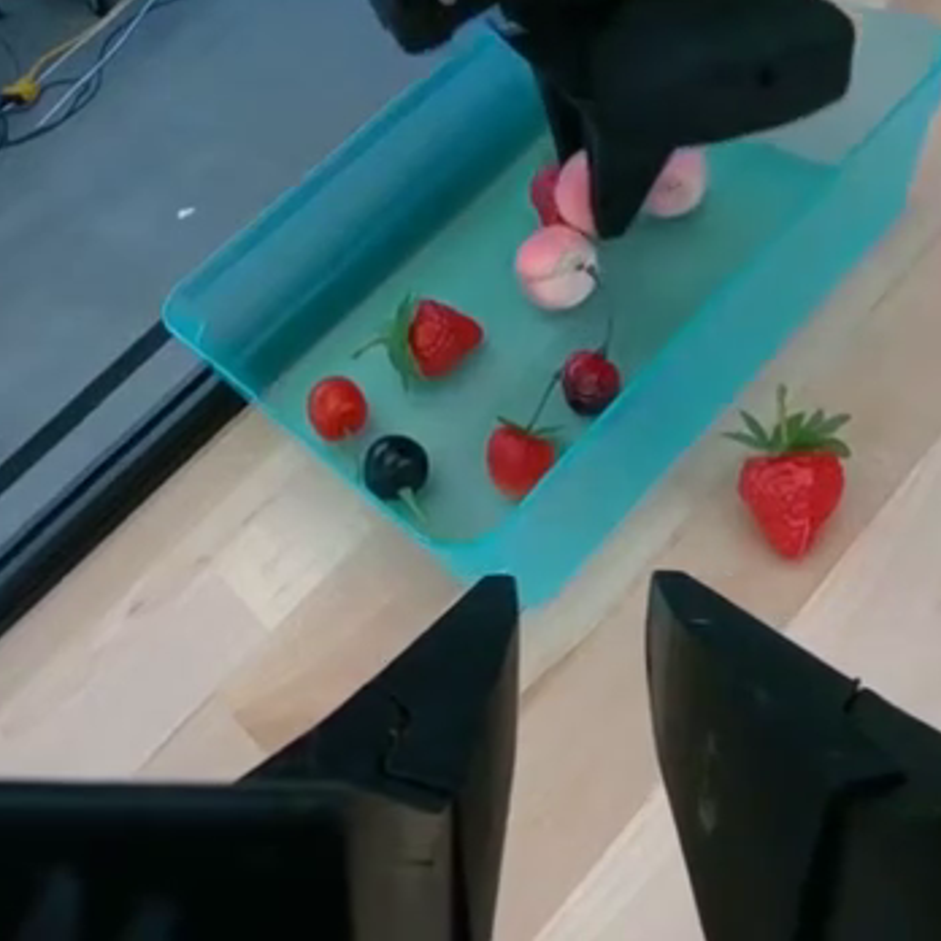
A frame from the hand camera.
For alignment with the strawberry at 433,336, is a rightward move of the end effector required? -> No
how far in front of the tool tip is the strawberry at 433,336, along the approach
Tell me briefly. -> It's 24.8 cm.
